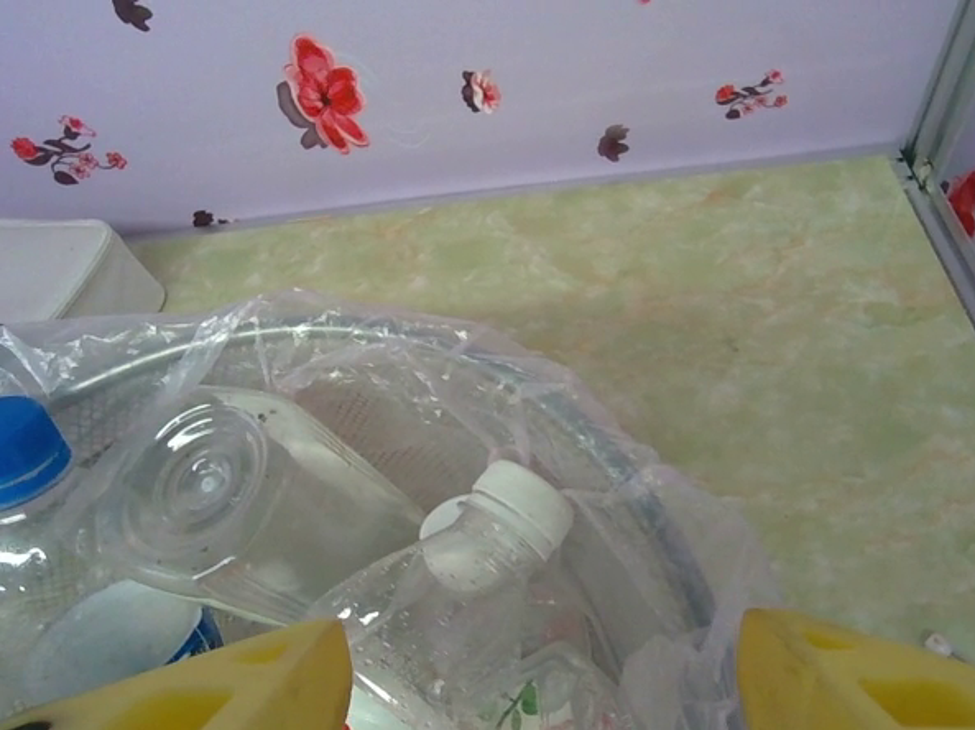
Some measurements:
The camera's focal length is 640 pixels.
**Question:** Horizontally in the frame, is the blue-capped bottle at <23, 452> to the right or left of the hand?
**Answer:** left

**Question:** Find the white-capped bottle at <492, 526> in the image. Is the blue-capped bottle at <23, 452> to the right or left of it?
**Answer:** left

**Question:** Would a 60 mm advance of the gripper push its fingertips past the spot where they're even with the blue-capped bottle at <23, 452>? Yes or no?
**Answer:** no

